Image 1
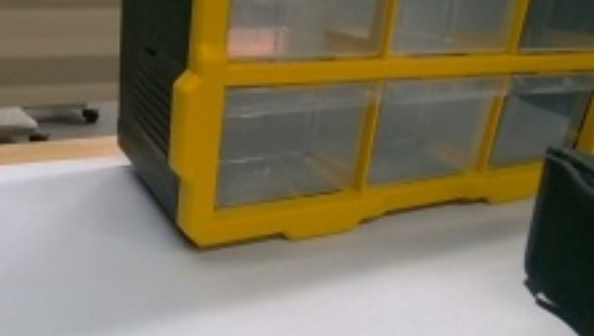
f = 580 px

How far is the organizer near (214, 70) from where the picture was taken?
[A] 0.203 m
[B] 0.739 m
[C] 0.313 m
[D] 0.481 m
[C] 0.313 m
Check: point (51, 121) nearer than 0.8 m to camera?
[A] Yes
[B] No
[B] No
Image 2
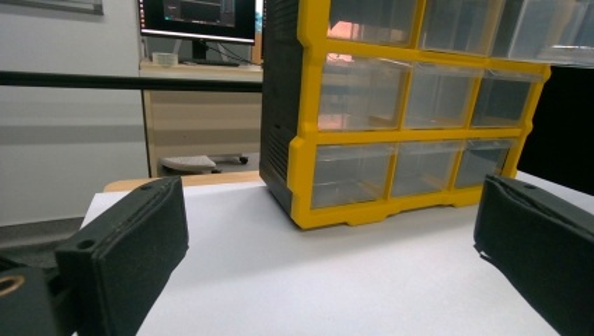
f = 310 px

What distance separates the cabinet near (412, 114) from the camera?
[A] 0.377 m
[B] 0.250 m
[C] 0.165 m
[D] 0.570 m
[A] 0.377 m
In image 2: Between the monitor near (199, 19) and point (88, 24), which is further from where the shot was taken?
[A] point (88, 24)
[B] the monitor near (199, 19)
[B] the monitor near (199, 19)
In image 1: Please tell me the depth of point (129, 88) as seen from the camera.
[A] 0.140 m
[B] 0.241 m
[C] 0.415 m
[C] 0.415 m
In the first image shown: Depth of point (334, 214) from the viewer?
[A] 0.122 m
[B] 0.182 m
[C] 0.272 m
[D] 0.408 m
[D] 0.408 m
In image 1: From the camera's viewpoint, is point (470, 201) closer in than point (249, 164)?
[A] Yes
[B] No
[B] No
